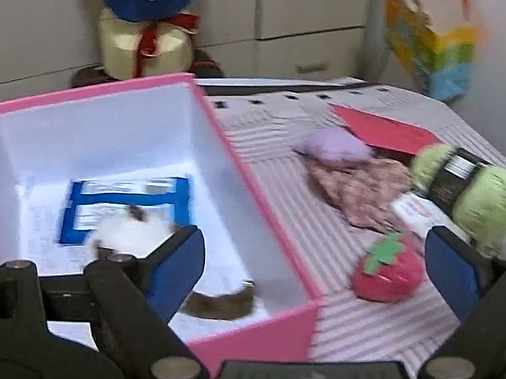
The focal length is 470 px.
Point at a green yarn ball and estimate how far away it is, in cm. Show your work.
Location: (484, 199)
Endpoints: (446, 215), (494, 164)
Span in the image = sqrt((494 - 446)^2 + (215 - 164)^2) = 70 px
Real span: about 6.9 cm
Distance = focal length * real span / span in the image = 470 * 6.9 / 70 = 46.3 cm
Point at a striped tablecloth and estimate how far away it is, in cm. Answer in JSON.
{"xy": [368, 340], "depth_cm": 34.4}
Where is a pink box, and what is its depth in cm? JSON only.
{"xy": [268, 321], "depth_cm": 23.0}
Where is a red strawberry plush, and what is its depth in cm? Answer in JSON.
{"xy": [387, 271], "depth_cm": 36.8}
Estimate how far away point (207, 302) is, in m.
0.34
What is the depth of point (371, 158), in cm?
47.7
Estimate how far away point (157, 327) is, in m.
0.07
